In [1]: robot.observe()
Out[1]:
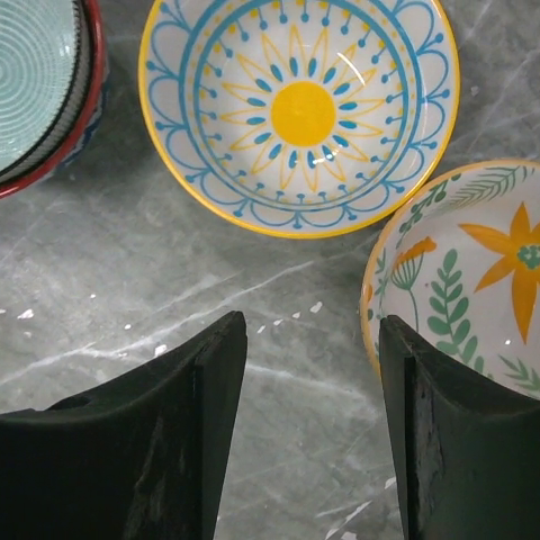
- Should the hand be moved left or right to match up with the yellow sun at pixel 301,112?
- Left
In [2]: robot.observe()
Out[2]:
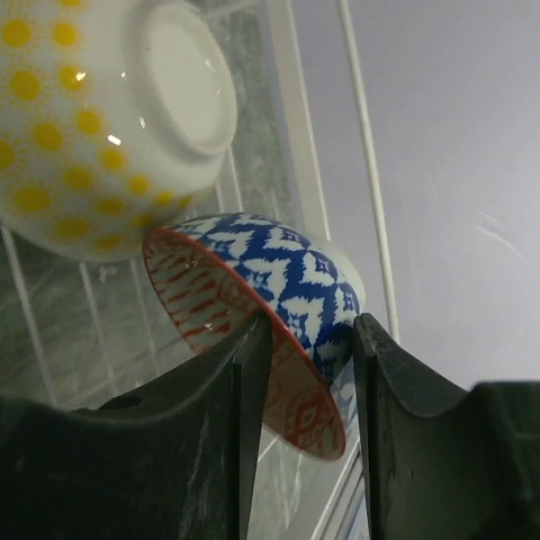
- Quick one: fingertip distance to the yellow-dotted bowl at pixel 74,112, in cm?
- 9.8 centimeters
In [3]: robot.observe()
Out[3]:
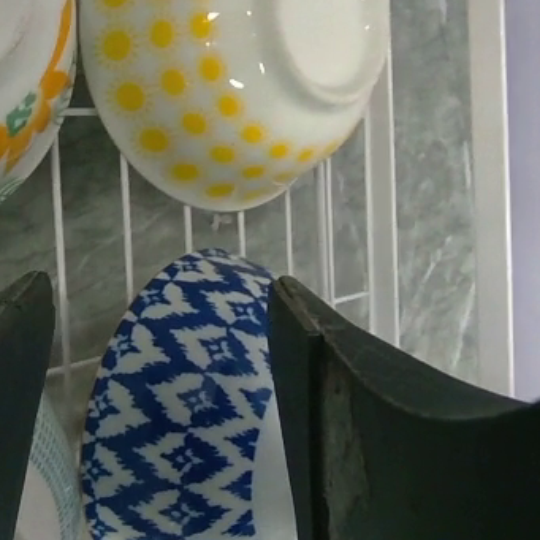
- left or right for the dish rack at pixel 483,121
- Right
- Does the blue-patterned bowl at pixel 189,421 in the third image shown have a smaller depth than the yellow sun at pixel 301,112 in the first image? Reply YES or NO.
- YES
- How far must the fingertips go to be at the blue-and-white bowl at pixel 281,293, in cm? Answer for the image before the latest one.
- 1.8 centimeters
